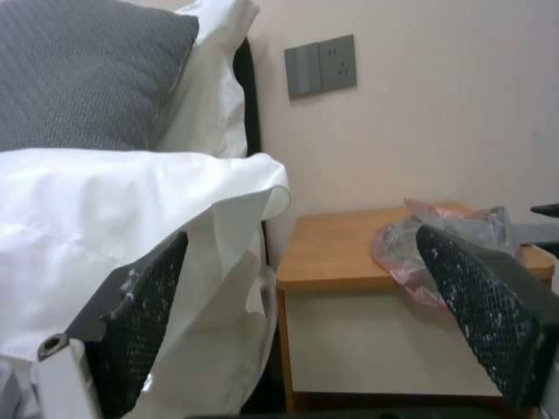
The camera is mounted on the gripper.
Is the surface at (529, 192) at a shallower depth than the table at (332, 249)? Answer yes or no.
no
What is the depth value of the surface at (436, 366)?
458 mm
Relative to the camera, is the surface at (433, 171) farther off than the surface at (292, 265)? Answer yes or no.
yes
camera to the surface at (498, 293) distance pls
79 mm
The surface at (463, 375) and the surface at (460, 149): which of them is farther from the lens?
the surface at (460, 149)
